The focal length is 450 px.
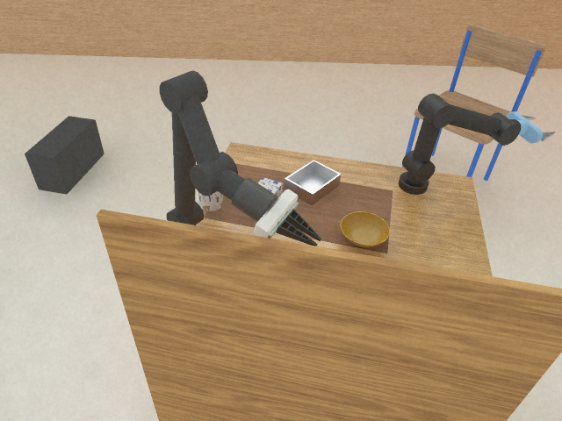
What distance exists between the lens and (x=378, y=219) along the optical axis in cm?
148.2

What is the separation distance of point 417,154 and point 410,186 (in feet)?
0.40

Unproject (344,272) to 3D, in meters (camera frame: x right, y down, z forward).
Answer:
(0.128, 0.125, 0.905)

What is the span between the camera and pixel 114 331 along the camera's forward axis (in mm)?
1894

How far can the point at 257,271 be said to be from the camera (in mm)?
957

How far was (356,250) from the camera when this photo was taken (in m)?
1.42

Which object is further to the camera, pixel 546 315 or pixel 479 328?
pixel 479 328

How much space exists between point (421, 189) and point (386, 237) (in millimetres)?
319

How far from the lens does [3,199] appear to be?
8.226 feet

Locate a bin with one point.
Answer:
[312,181]

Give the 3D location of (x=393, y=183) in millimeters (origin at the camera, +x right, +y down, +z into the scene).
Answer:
(425, -101, 1694)

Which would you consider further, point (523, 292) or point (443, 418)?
point (443, 418)

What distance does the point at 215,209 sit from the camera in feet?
5.00

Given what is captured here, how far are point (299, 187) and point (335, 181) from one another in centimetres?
14.3

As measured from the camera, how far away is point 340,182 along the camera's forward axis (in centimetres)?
168.4

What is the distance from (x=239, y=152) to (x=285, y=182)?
0.31m

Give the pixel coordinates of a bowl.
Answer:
[364,229]

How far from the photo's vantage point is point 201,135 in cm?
95.4

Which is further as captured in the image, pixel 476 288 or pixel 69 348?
pixel 69 348
